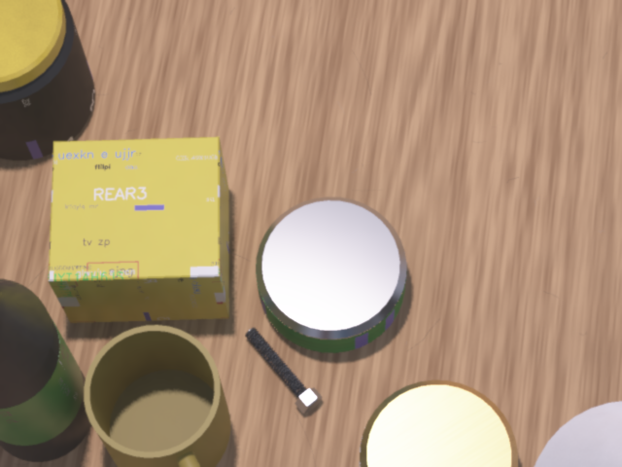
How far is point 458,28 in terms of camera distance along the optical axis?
973 mm

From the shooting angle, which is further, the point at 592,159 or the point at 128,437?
the point at 592,159

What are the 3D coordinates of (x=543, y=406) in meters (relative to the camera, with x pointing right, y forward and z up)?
(0.131, 0.886, -0.097)

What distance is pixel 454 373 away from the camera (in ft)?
2.933

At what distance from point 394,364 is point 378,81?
0.179 meters

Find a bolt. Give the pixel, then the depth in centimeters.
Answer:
(285,373), 88.7 centimeters

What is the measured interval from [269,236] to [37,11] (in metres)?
0.179

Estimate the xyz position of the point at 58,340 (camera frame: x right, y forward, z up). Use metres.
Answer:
(-0.125, 0.784, -0.053)

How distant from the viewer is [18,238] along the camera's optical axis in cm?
92.9

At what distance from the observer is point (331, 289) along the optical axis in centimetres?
87.7

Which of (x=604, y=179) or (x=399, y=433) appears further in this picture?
(x=604, y=179)

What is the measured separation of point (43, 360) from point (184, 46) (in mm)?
283

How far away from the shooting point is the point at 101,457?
881mm

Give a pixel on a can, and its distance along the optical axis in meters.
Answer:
[330,274], 0.880 meters

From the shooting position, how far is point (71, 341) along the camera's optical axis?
2.972 ft

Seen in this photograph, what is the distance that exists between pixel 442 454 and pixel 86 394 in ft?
0.629

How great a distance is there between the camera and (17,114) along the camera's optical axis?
88.4cm

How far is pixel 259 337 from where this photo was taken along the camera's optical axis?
2.936ft
